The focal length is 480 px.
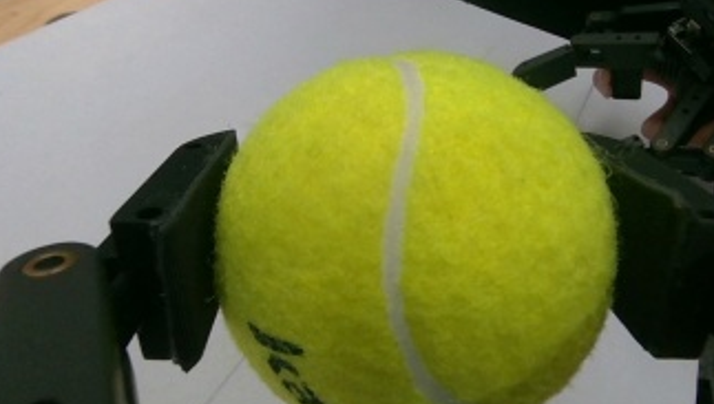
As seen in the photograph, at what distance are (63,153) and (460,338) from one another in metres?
0.306

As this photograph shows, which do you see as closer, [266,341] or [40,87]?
[266,341]

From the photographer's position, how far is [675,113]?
244 millimetres

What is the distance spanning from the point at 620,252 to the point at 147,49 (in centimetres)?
37.8

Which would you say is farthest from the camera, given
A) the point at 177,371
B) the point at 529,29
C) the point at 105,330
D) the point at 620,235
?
the point at 529,29

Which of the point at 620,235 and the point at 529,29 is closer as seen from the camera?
the point at 620,235

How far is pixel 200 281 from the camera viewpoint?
85mm

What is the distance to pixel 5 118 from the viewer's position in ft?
1.025

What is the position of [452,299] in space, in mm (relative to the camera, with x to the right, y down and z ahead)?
(13, 13, 64)

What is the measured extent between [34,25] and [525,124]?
485 millimetres

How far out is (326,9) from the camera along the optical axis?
0.449 meters

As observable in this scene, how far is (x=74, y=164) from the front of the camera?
292 millimetres

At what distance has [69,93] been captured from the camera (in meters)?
0.333

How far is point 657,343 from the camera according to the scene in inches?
3.18

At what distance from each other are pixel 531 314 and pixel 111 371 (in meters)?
0.053

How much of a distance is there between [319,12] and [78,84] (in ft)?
0.700

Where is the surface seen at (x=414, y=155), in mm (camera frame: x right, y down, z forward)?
(8, -6, 66)

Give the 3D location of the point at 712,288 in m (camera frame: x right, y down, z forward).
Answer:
(0.058, 0.014, 0.075)

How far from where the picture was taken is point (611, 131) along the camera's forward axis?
1.232 ft

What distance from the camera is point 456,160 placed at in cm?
6.6

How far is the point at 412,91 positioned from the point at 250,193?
0.095ft

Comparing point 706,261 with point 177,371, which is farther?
point 177,371

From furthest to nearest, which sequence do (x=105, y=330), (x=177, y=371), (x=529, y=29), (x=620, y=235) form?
(x=529, y=29) → (x=177, y=371) → (x=620, y=235) → (x=105, y=330)
